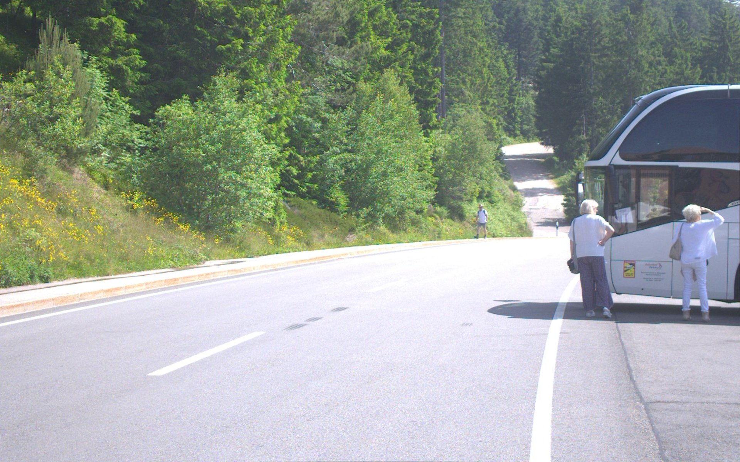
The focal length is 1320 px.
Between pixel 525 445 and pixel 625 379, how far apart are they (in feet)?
12.3

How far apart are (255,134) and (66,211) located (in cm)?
927

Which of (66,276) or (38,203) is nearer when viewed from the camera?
(66,276)

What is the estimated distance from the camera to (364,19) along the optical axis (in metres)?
65.6

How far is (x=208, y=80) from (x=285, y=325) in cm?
2965

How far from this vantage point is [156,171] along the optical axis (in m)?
41.7

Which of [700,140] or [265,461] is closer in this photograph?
[265,461]

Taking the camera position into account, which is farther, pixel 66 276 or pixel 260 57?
pixel 260 57

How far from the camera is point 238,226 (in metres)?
40.4

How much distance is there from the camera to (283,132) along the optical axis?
46815 mm

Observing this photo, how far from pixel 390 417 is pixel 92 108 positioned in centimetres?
2369

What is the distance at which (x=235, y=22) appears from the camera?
153 feet

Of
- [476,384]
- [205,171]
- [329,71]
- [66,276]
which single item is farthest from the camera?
[329,71]

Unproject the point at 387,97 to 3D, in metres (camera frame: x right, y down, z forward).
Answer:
(0.98, -6.24, 64.51)

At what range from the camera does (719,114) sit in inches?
763

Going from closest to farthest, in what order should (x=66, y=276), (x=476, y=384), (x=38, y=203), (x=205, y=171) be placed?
(x=476, y=384), (x=66, y=276), (x=38, y=203), (x=205, y=171)

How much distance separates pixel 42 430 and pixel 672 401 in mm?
4950

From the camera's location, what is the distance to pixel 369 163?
57268 millimetres

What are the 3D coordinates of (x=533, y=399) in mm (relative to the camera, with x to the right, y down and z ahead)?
(1338, 1385, 10656)

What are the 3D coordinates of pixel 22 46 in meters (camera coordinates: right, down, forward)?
(-12.06, -6.23, 46.09)

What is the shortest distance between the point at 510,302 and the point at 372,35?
47.5m

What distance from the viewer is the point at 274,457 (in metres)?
8.04

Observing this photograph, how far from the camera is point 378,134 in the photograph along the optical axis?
58.1m
